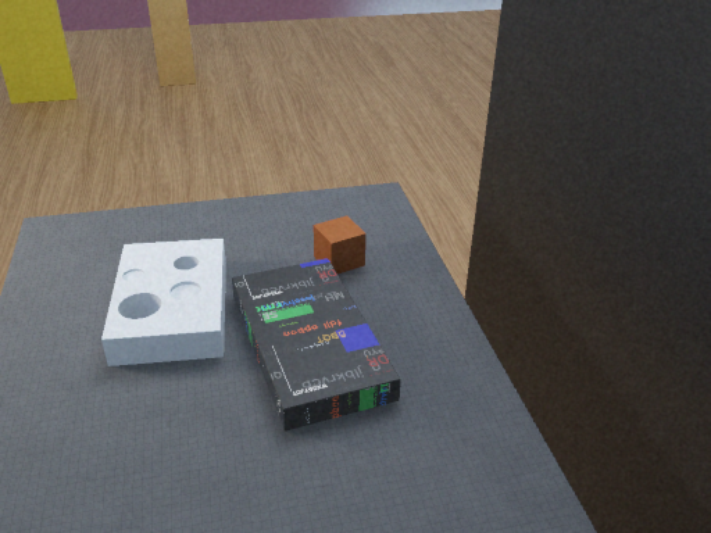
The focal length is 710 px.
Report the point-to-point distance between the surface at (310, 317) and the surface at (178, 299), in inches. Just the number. 6
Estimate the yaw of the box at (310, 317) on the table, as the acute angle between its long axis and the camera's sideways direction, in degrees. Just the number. 70
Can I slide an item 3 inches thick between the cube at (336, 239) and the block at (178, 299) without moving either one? yes
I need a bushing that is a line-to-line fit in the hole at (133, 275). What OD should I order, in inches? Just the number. 1
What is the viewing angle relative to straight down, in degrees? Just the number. 55
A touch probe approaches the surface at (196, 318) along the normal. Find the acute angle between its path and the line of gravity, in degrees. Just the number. 0
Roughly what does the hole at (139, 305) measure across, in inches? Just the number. 2
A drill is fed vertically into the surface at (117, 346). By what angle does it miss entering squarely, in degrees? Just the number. 89
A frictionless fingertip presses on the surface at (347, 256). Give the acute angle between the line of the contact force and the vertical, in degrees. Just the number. 90
